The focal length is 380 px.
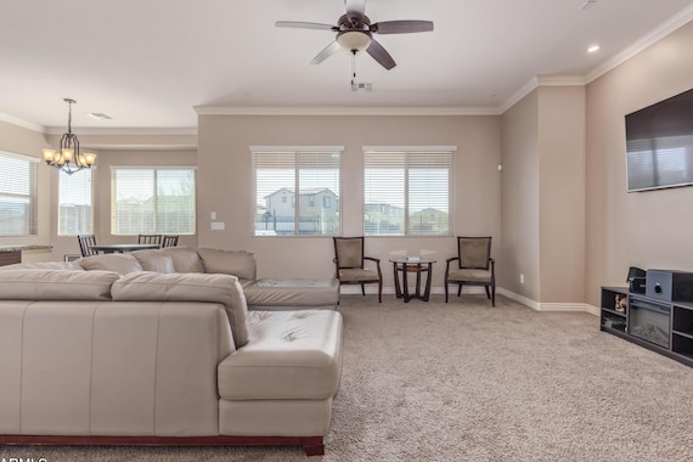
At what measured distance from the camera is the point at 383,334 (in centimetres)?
372

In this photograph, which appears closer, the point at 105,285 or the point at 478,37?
the point at 105,285

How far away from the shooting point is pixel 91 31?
11.6 feet

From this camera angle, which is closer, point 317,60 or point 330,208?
point 317,60

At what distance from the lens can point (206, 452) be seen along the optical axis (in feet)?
5.79

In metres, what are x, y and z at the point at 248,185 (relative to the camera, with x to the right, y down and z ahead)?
(-1.52, -0.71, 5.86)

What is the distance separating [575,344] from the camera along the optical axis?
342 centimetres

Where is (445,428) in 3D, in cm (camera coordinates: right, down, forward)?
(52, 104, 198)

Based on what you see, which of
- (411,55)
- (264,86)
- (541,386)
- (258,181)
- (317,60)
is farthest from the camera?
(258,181)

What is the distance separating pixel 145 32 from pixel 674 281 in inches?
203

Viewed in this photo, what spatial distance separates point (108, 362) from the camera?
5.63 feet

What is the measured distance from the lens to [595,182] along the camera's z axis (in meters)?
4.46

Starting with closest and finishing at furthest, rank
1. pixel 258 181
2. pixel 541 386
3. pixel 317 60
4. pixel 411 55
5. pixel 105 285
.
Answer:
1. pixel 105 285
2. pixel 541 386
3. pixel 317 60
4. pixel 411 55
5. pixel 258 181

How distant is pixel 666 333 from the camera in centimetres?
310

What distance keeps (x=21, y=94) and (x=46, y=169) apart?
2351 millimetres

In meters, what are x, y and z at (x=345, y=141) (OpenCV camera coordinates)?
(-0.01, -1.40, 5.88)

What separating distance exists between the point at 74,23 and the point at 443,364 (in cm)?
436

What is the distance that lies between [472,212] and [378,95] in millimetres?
2291

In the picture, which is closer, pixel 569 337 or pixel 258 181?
pixel 569 337

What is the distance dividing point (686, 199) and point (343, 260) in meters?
3.86

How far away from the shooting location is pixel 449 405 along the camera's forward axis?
225 centimetres

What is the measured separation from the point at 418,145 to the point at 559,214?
7.43 feet

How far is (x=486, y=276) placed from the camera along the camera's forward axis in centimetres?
495
